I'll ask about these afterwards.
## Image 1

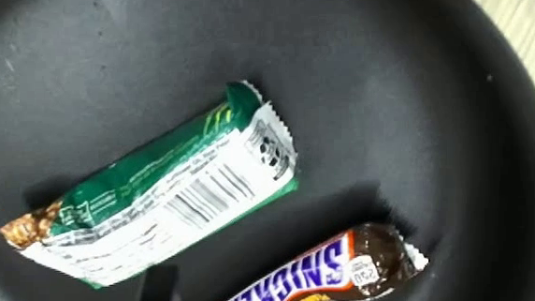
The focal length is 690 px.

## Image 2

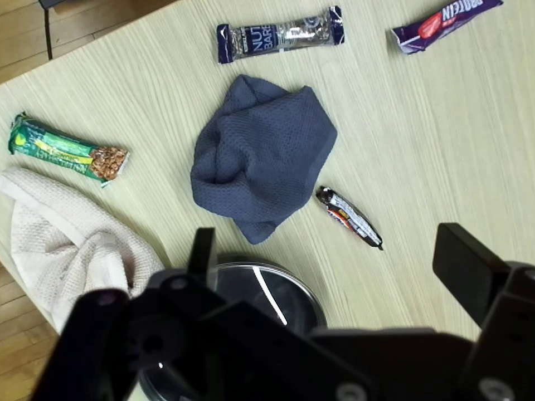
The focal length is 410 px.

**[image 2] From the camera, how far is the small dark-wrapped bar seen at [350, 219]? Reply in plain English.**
I'd say 599 millimetres.

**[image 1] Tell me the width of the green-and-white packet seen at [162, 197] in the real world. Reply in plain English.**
46 millimetres or so.

